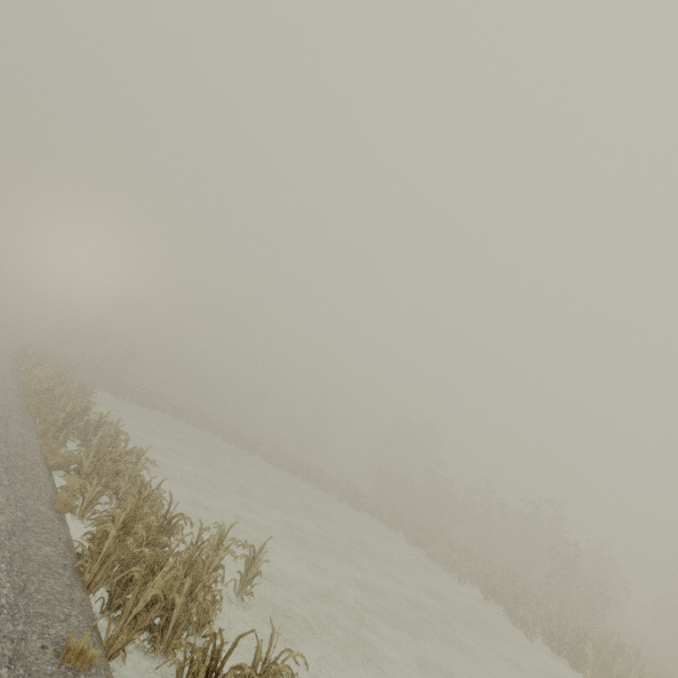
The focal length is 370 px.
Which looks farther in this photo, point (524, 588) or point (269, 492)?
point (269, 492)

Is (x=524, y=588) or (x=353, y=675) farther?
(x=524, y=588)

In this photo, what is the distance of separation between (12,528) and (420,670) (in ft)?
33.9

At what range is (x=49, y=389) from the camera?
1670 centimetres

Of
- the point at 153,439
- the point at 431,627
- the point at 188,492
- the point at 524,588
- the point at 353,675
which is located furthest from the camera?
the point at 153,439

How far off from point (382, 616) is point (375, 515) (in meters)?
20.4

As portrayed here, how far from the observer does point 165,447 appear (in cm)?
2506

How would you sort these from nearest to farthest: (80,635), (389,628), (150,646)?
(80,635) → (150,646) → (389,628)

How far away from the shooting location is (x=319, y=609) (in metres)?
10.8

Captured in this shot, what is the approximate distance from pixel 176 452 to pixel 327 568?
15.0 meters

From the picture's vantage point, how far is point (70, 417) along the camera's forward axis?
13.6 metres

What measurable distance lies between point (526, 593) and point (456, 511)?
54.4 ft

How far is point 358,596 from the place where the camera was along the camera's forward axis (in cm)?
1338

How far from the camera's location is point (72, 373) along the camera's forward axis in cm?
2687

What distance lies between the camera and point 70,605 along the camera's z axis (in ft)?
16.7

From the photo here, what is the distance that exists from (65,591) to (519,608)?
63.2ft

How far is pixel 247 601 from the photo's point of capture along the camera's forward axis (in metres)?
9.43

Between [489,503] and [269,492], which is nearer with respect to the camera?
[269,492]

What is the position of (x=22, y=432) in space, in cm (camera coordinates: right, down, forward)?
(-988, 296, 1117)

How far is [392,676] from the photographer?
8.95m

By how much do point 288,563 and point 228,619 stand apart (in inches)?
229
